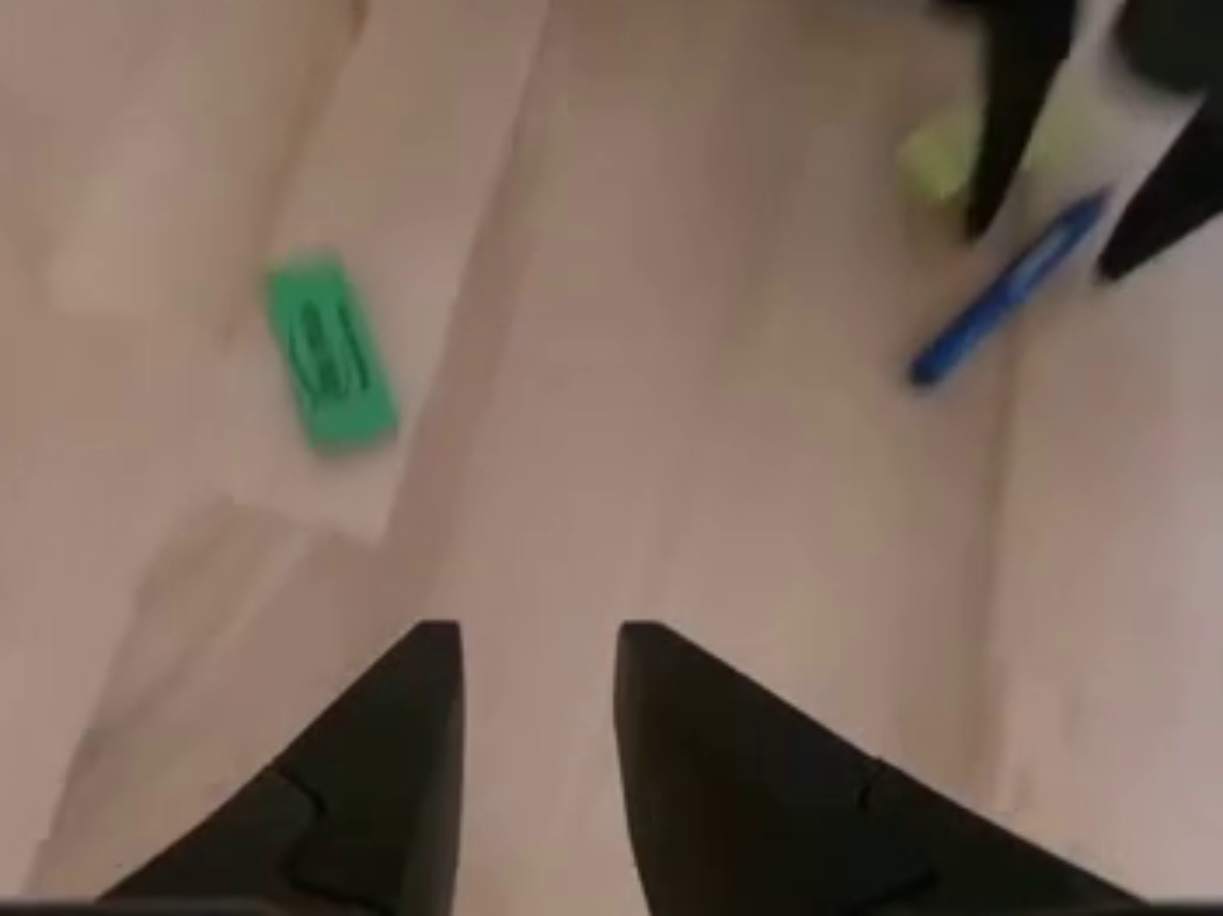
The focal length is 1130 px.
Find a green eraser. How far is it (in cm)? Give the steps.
Pixel: (336, 374)
Edge pixels: (287, 366), (370, 339)
Apparent size = √((370 - 287)² + (366 - 339)²) = 87 px
Physical size ≈ 2.0 cm
Distance from the camera = focal length · physical size / apparent size = 1130 · 2.0 / 87 = 26.0 cm
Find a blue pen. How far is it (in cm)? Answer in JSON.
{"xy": [1071, 224], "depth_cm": 29.6}
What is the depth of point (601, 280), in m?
0.28
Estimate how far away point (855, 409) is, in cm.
27.3
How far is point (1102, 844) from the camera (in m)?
0.24
